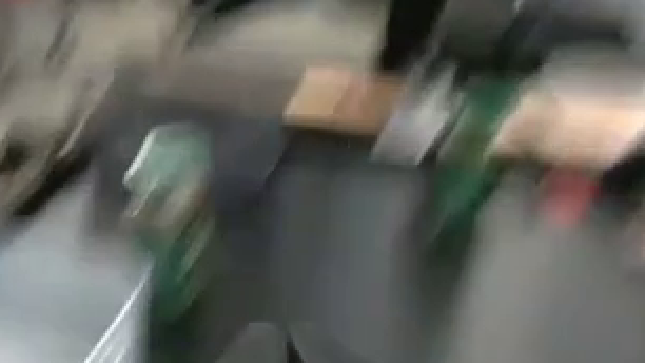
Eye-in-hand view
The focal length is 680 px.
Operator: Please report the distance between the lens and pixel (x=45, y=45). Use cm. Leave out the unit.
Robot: 359.1
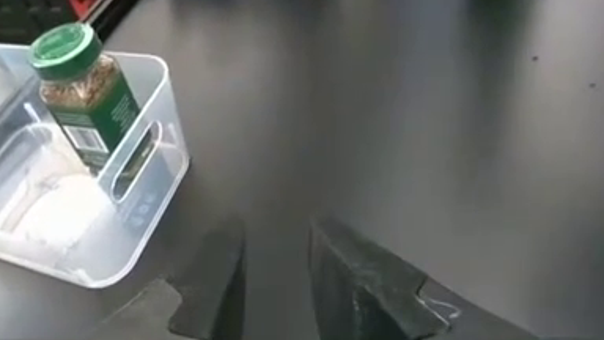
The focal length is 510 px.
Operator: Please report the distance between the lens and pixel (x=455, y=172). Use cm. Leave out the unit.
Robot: 33.4
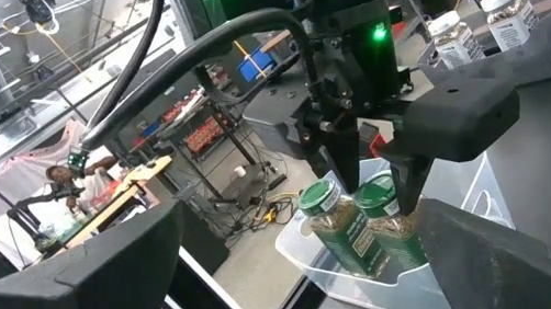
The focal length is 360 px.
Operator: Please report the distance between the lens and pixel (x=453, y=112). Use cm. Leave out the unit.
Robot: 18.4
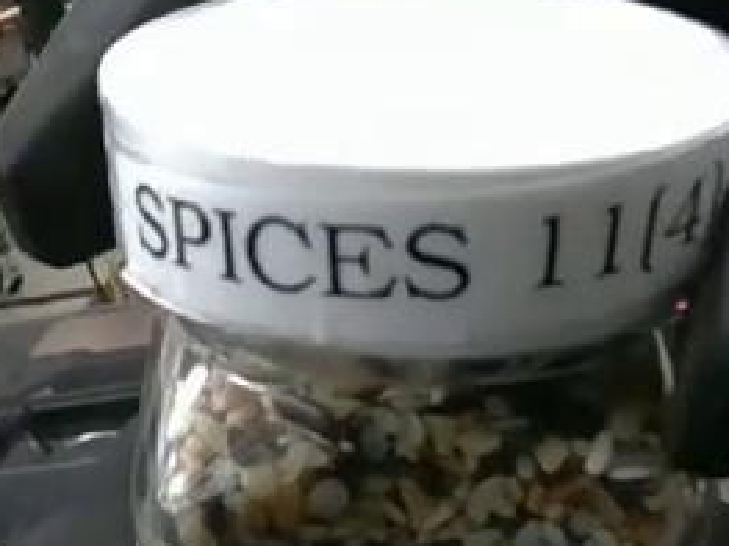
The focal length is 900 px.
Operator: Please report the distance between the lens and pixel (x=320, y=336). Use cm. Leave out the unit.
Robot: 5.6
